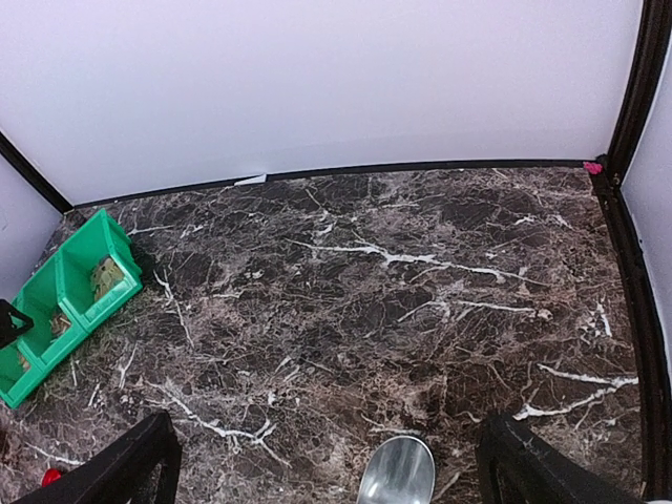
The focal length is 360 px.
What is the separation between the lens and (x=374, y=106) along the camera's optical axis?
1.474 ft

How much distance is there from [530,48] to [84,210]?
91.5 cm

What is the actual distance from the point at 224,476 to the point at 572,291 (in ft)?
1.39

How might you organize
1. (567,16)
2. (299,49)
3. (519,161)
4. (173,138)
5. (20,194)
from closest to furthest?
(567,16) < (299,49) < (519,161) < (173,138) < (20,194)

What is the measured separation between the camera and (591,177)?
0.40 m

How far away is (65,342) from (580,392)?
67.7 centimetres

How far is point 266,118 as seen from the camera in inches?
19.47

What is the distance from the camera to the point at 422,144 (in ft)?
1.59

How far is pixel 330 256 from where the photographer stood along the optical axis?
44.5 cm

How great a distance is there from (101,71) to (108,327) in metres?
0.41

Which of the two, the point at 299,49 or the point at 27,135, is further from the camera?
the point at 27,135

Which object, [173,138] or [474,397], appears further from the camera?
[173,138]

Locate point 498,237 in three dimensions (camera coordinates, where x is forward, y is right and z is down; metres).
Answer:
(0.390, 0.203, -0.017)

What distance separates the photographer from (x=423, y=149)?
493 mm

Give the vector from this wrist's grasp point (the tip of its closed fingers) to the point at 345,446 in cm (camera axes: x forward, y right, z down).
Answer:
(22.0, 1.9, 13.6)

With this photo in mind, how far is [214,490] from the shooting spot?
1.034 ft

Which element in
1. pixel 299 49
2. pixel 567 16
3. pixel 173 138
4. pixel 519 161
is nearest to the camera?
pixel 567 16

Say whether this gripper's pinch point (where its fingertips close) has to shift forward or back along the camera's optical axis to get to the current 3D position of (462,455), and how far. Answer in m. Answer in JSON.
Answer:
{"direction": "forward", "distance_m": 0.184}

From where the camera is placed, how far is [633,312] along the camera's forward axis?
0.944 feet

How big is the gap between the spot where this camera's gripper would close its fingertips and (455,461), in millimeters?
257

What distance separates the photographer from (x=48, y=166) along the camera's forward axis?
67.1 cm

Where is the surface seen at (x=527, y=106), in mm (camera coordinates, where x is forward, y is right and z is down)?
(391, 262, -190)

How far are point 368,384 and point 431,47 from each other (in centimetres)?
38.1

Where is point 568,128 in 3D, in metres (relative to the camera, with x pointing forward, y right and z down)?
(0.398, 0.335, -0.171)

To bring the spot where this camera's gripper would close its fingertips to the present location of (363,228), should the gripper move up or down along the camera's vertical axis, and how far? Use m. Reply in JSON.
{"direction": "up", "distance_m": 0.083}

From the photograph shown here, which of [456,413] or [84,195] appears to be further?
[84,195]

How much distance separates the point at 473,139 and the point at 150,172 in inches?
22.82
